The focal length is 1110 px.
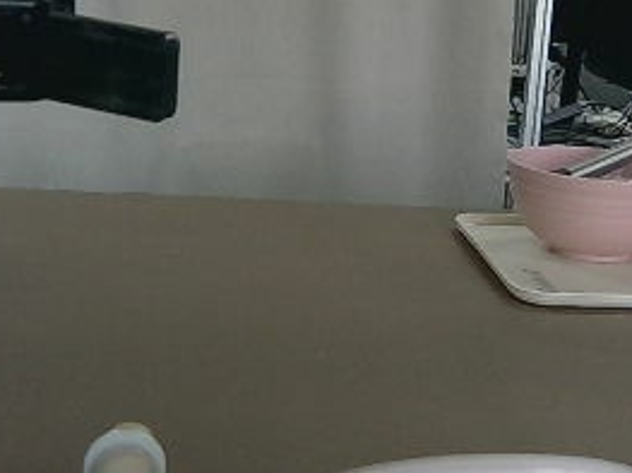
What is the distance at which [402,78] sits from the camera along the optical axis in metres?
1.919

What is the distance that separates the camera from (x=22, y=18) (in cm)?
29.6

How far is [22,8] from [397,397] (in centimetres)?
53.4

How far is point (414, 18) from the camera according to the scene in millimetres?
1900

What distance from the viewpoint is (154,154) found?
1.916 m

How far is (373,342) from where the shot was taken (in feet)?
2.907

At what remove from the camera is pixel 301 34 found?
6.207 ft

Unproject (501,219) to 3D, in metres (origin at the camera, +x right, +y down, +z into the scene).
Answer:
(0.214, -0.019, 1.278)

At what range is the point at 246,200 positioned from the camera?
132.6cm

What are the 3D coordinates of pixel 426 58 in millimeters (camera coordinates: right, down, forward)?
(193, -310, 1915)

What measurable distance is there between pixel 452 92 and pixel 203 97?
434 mm

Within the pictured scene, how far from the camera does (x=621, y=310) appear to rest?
99.2 cm

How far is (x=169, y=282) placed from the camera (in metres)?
1.010

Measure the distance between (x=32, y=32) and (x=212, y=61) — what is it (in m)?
1.613

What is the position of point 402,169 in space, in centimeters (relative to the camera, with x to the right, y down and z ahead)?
(15.2, -11.8, 195.0)

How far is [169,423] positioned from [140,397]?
4.8cm
